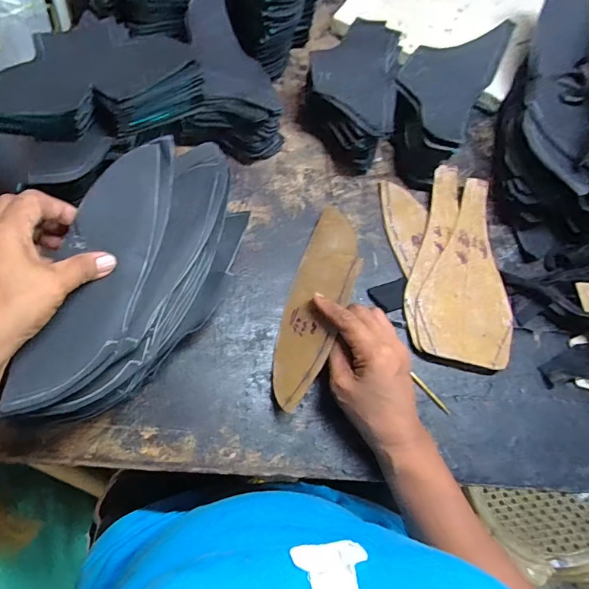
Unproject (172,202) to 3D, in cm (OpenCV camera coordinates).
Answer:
(-10.4, -7.4, 34.8)

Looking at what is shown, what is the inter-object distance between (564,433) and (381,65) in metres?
0.407

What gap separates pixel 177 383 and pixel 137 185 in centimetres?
17.7

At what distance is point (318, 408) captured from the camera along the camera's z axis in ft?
1.317

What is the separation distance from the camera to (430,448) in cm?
36.5

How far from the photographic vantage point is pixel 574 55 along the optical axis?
0.518m

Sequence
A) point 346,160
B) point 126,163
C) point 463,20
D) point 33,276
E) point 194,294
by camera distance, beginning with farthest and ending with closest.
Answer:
point 463,20 → point 346,160 → point 194,294 → point 126,163 → point 33,276

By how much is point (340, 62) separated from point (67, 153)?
297 mm

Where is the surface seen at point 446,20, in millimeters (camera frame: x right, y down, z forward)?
(171, -324, 598)

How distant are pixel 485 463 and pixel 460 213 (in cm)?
25.8

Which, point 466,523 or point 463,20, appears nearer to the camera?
point 466,523

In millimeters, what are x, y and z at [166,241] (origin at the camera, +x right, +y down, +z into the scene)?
(-107, -42, 341)

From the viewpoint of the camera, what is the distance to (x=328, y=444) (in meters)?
0.386

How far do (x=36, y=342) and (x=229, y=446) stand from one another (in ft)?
0.613

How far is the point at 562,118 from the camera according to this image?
0.498 metres

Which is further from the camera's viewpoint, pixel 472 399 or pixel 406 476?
pixel 472 399

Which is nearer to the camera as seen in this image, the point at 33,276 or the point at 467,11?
the point at 33,276

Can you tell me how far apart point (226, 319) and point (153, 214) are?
0.127 metres

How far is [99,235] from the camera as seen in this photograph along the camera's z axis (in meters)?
0.318

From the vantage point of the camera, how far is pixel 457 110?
0.483 metres

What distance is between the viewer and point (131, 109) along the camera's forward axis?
1.216ft

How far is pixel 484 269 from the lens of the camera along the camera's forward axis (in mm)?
484

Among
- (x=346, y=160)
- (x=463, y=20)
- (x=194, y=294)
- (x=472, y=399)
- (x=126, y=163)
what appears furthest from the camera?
(x=463, y=20)
